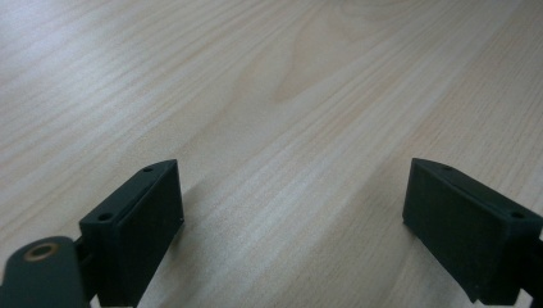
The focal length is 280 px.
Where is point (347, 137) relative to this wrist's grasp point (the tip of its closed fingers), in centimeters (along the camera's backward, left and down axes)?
(-0.9, -2.4, -1.5)

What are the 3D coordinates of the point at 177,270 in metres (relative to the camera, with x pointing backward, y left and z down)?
(-0.096, 0.033, 0.040)

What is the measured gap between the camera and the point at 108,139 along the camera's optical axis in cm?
12.1

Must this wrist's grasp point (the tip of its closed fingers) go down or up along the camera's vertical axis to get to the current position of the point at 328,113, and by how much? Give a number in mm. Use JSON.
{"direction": "up", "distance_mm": 26}

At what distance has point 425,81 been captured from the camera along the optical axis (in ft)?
0.46

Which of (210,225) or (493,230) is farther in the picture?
(210,225)

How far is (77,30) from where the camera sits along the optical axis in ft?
0.51

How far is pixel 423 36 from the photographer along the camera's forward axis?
15.5 cm

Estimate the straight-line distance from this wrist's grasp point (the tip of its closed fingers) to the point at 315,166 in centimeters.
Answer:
0.9

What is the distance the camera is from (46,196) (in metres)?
0.11

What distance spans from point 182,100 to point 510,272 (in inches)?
5.06

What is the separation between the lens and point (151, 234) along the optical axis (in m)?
0.07

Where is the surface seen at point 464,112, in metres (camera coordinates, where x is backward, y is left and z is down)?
(-0.130, -0.091, -0.020)

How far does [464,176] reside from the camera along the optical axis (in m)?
0.07

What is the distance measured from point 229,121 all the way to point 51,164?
0.249 feet

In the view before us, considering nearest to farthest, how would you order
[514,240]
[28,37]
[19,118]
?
1. [514,240]
2. [19,118]
3. [28,37]

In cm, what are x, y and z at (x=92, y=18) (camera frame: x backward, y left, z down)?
(-15.9, 10.3, -7.8)

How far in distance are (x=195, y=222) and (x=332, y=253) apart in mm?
51

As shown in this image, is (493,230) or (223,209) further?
(223,209)

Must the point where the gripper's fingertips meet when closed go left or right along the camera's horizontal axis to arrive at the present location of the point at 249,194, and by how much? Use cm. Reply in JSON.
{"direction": "left", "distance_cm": 1.8}

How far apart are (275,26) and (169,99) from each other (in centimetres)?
7.4

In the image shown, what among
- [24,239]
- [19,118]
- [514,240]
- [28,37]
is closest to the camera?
[514,240]

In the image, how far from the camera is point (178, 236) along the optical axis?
10.2 centimetres

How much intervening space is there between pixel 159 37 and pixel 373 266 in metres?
0.15

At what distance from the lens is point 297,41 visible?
0.15 m

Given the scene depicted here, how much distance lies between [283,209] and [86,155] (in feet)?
0.28

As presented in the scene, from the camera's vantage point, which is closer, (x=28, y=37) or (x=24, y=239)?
(x=24, y=239)
